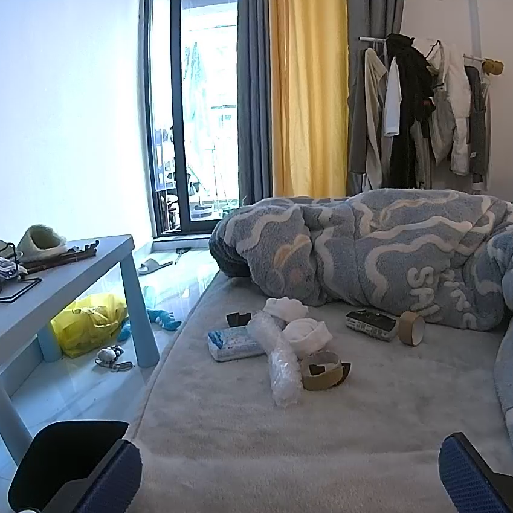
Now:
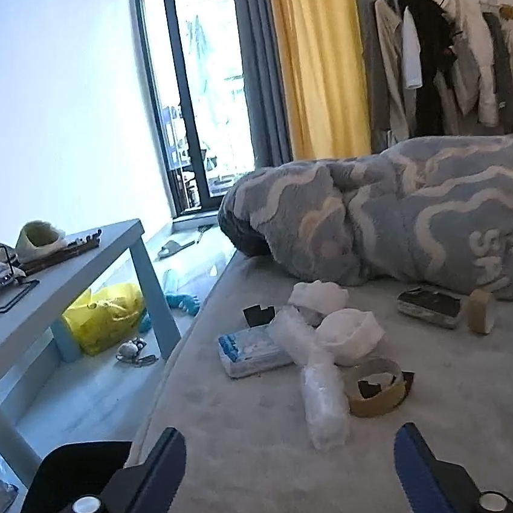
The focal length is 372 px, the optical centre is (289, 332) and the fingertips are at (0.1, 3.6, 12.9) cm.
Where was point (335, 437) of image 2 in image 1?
[291, 398]
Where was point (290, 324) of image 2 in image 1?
[264, 322]
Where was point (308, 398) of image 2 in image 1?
[273, 372]
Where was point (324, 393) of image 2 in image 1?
[285, 368]
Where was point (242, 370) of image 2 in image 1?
[226, 355]
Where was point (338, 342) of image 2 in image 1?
[297, 340]
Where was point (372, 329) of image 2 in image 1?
[323, 333]
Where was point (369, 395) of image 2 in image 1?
[316, 373]
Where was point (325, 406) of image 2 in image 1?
[285, 375]
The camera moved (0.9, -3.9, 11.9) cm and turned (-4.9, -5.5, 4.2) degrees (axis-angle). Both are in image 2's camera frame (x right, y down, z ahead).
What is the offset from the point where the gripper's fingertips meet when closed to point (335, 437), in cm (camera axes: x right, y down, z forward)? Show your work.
In image 1: (291, 398)
Lens distortion: small
Corrected for the turn = (291, 398) rotated by (4.9, 5.5, -4.2) degrees = (330, 364)
Disparity in y = 364 - 437 = -73 px
Pixels from centre = 364 - 332 = 32 px
Depth = (focal length × move down - pixels from centre × move ahead) / disparity = (372 × (-3.9) - 32 × 11.9) / (-73) = (-1450.8 - 380.8) / (-73) = -1831.6 / (-73) = 25.1 cm
Right of the camera ≈ 3.2 cm
Down from the camera ≈ 7.4 cm
From the fingertips = (right, down, depth) - fingertips = (3.2, 7.4, 25.1) - (0.1, 3.6, 12.9) = (3.1, 3.8, 12.2) cm
Would the fingertips close on that exact spot? no
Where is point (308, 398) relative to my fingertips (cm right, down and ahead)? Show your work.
In image 1: (273, 372)
Lens distortion: small
Corrected for the turn = (273, 372) rotated by (4.9, 5.5, -4.2) degrees = (311, 340)
Disparity in y = 340 - 398 = -58 px
Pixels from centre = 340 - 332 = 8 px
Depth = (focal length × move down - pixels from centre × move ahead) / disparity = (372 × (-3.9) - 8 × 11.9) / (-58) = (-1450.8 - 95.2) / (-58) = -1546 / (-58) = 26.7 cm
Right of the camera = (x - centre x) × depth / focal length = (308 - 289) × 26.7 / 372 = 1.4 cm
Down from the camera = (y - centre y) × depth / focal length = (398 - 332) × 26.7 / 372 = 4.7 cm
From the fingertips = (right, down, depth) - fingertips = (1.4, 4.7, 26.7) - (0.1, 3.6, 12.9) = (1.3, 1.1, 13.8) cm
Would the fingertips close on that exact spot? no
